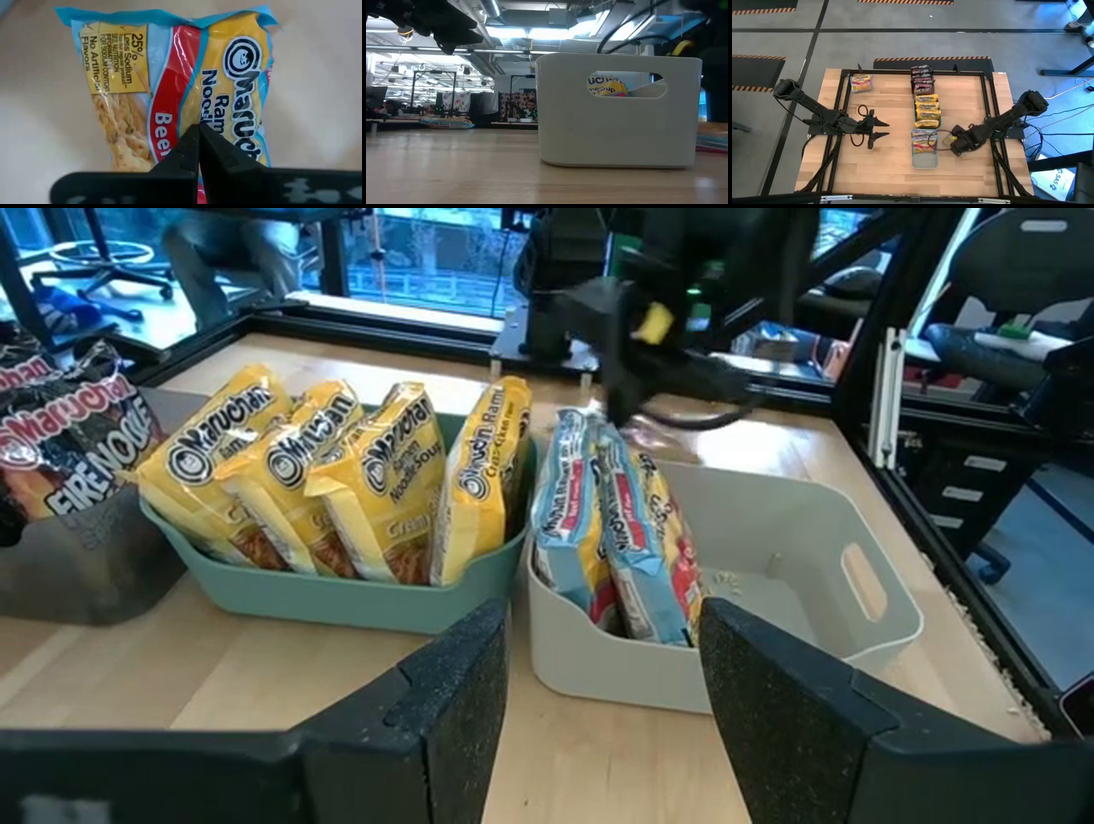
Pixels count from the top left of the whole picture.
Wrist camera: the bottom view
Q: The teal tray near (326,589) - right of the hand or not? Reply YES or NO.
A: NO
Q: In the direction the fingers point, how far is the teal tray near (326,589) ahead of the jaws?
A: 16.8 centimetres
